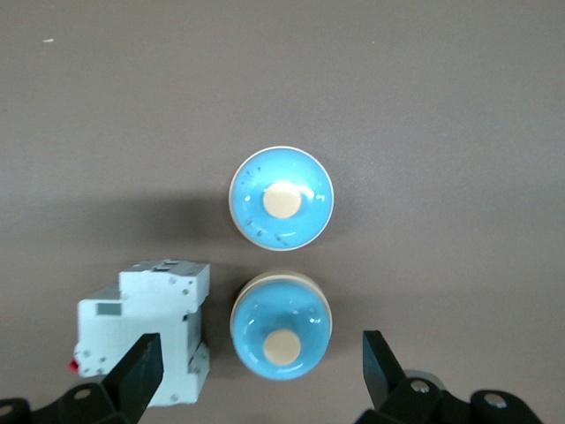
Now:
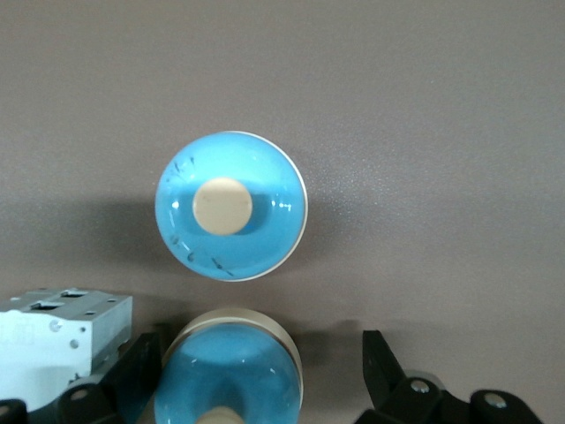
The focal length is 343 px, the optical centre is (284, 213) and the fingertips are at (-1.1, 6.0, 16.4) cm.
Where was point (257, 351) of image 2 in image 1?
[302, 297]
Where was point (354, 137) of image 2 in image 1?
[364, 146]
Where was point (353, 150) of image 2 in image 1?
[364, 155]
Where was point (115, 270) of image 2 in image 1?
[195, 246]
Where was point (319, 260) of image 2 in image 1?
[340, 234]
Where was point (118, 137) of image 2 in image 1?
[196, 151]
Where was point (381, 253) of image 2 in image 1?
[385, 229]
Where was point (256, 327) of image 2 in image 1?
[299, 281]
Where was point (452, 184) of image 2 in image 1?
[436, 178]
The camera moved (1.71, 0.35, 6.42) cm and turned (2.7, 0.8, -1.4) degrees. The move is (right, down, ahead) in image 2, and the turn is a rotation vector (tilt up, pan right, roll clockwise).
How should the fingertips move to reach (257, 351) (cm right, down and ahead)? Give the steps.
In image 1: (302, 297)
Lens distortion: small
With the camera's turn undone = (302, 297) rotated by (-2.7, -0.8, 1.4) degrees = (295, 315)
Shift in x = 295 − 257 = 38 px
Pixels from centre = 295 − 284 = 11 px
Depth = (focal length × move right − pixels from centre × move ahead) ÷ shift = (343 × 1.71 − 11 × 6.42) ÷ 38 = (586.53 − 70.62) ÷ 38 = 515.91 ÷ 38 = 13.6 cm
Right of the camera = (x − centre x) × depth ÷ focal length = (257 − 284) × 13.6 ÷ 343 = -1.1 cm
Down from the camera = (y − centre y) × depth ÷ focal length = (351 − 213) × 13.6 ÷ 343 = 5.5 cm
From the fingertips = (right, down, depth) − fingertips = (-1.1, 5.5, 13.6) − (-1.1, 6.0, 16.4) = (0.0, -0.5, -2.8) cm
Would the fingertips close on that exact spot? maybe
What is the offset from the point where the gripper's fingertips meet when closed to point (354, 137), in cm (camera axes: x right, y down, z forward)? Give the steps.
In image 1: (364, 146)
Lens distortion: small
With the camera's turn undone = (364, 146) rotated by (-2.7, -0.8, 1.4) degrees = (360, 165)
Shift in y = 165 − 137 = 28 px
Pixels from centre = 165 − 213 = -48 px
Depth = (focal length × move down − pixels from centre × move ahead) ÷ shift = (343 × 0.35 − (-48) × 6.42) ÷ 28 = (120.05 − (-308.16)) ÷ 28 = 428.21 ÷ 28 = 15.3 cm
Right of the camera = (x − centre x) × depth ÷ focal length = (354 − 284) × 15.3 ÷ 343 = 3.1 cm
Down from the camera = (y − centre y) × depth ÷ focal length = (137 − 213) × 15.3 ÷ 343 = -3.4 cm
From the fingertips = (right, down, depth) − fingertips = (3.1, -3.4, 15.3) − (-1.1, 6.0, 16.4) = (4.2, -9.4, -1.1) cm
Would the fingertips close on that exact spot? no
